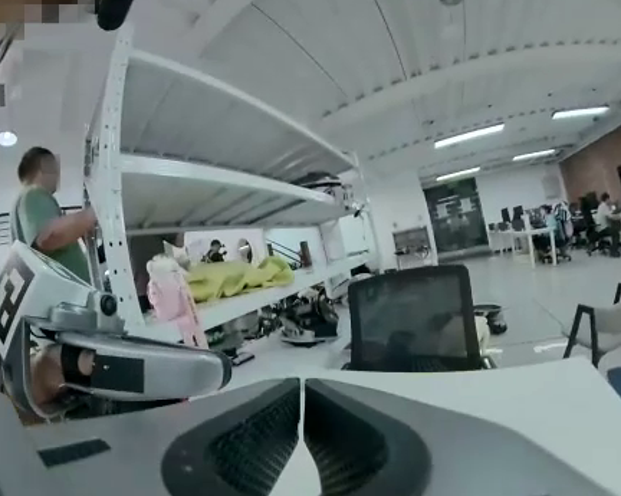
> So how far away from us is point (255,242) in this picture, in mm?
Around 4341 millimeters.
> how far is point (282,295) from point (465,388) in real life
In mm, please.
Around 635 millimeters.
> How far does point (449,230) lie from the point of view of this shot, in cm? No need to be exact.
Around 477 centimeters.
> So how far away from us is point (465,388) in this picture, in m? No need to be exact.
Around 0.37 meters.
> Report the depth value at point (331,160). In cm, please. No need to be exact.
Around 177 centimeters.
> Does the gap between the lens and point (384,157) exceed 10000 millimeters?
Nope.
